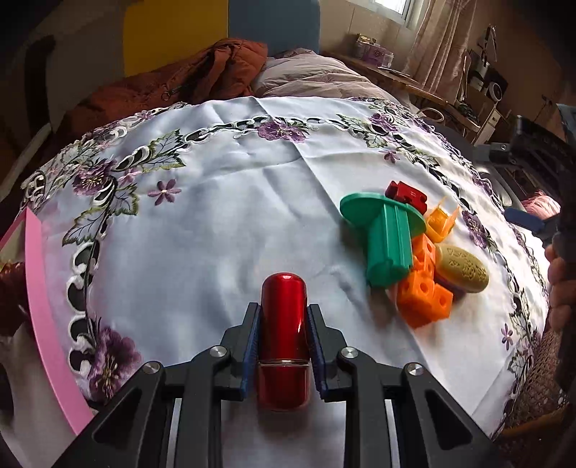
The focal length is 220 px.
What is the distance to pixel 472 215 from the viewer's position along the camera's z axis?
8.76 inches

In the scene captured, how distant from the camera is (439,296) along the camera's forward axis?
0.404 feet

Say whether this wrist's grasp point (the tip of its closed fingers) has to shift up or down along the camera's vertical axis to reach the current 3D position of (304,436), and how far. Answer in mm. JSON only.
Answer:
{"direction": "down", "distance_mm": 65}

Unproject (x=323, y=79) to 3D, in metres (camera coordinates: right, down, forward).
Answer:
(0.100, -0.423, 0.418)

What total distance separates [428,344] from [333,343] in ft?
0.320

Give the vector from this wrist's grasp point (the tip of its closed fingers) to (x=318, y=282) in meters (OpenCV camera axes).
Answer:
(0.023, -0.015, 0.011)

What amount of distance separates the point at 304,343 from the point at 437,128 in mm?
609

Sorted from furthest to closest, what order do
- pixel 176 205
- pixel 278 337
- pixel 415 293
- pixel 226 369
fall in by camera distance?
pixel 176 205 → pixel 415 293 → pixel 278 337 → pixel 226 369

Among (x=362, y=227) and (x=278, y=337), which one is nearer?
(x=278, y=337)

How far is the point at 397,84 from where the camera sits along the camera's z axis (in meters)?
0.601

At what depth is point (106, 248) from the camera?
12.8 centimetres

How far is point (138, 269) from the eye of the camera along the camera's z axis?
126 millimetres

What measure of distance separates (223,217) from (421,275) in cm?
14.9

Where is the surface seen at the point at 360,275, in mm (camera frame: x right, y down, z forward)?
(55, 17, 148)

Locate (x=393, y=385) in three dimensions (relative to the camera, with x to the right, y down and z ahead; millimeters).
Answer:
(40, 48, 62)

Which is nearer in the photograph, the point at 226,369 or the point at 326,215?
the point at 226,369

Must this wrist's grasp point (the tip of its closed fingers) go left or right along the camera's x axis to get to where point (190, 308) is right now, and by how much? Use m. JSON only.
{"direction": "left", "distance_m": 0.054}

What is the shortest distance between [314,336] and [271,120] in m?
0.264

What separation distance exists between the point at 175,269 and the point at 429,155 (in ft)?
1.252

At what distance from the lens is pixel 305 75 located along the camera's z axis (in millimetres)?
421

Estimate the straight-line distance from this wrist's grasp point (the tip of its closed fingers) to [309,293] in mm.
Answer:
20

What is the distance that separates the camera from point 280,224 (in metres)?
0.163

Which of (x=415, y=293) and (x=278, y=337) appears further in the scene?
(x=415, y=293)

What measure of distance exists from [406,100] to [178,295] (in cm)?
116.8

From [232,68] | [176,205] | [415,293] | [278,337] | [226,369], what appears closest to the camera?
[226,369]

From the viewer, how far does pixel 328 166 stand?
212 millimetres

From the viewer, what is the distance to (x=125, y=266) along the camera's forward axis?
4.90 inches
